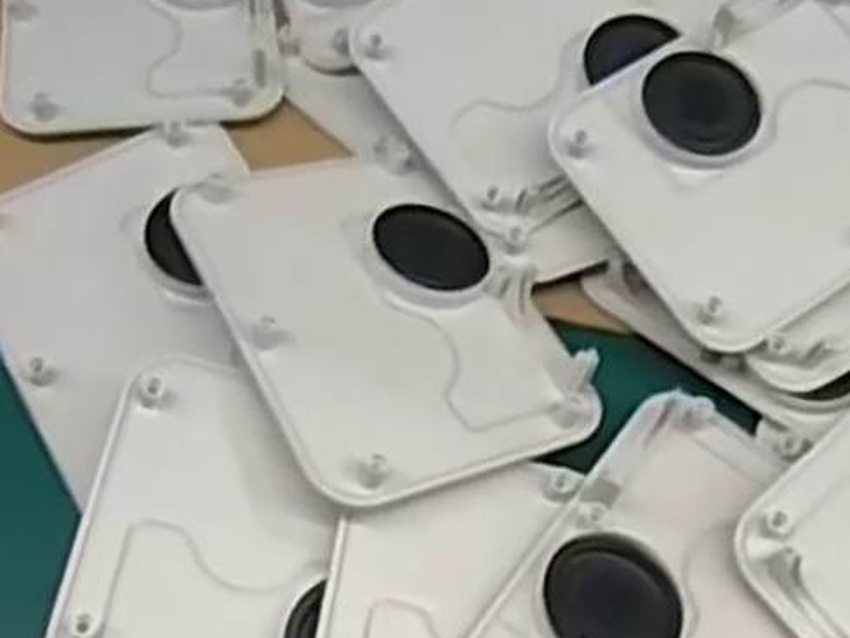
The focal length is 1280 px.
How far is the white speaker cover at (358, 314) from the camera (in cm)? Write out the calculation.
Opposite edges: (315, 162), (480, 474)
Real size ~ 10.8 cm
Size in the image = sqrt((480 - 315)**2 + (474 - 162)**2) = 353 px
Depth = focal length * real size / size in the image = 1280 * 10.8 / 353 = 39.2 cm
